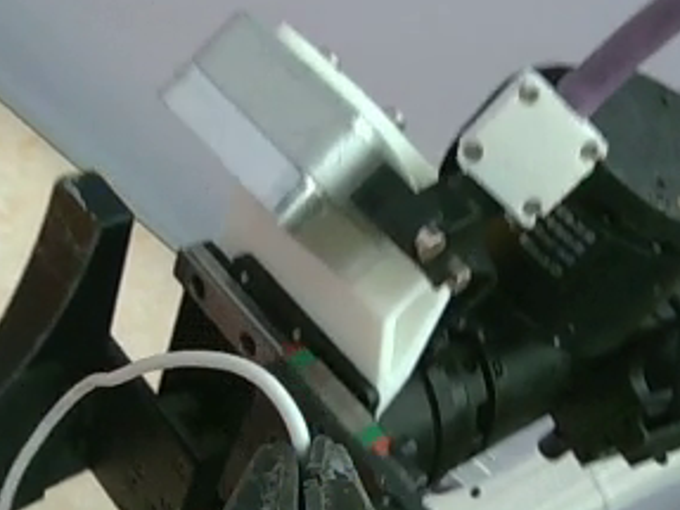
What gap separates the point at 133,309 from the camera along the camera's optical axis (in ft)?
2.48

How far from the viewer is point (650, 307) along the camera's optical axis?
9.29 inches

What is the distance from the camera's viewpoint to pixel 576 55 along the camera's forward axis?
709 mm

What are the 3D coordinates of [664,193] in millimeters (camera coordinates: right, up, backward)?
(73, 13, -213)

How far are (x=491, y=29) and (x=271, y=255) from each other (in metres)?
0.56

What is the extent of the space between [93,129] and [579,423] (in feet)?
2.27

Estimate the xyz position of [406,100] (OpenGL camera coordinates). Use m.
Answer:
(0.053, 0.123, -0.770)

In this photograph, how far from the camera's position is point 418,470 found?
0.24 metres

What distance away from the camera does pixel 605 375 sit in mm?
289

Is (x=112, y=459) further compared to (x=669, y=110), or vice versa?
(x=112, y=459)

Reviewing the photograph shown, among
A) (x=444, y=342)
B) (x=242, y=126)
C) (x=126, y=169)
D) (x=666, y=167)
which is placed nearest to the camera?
(x=242, y=126)

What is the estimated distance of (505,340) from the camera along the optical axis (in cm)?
25.5

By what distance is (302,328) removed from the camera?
206 mm

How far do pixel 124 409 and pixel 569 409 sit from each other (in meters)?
0.14

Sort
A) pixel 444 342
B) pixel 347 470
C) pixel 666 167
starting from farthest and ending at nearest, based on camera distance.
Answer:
pixel 444 342, pixel 666 167, pixel 347 470

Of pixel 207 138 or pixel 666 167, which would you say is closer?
pixel 207 138

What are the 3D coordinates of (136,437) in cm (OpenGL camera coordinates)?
(-5.5, -4.9, -24.3)

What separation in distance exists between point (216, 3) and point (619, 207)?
63.8 centimetres

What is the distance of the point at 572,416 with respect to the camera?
0.30m

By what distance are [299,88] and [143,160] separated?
748mm

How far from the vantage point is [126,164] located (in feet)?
2.91

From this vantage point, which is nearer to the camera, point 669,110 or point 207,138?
point 207,138
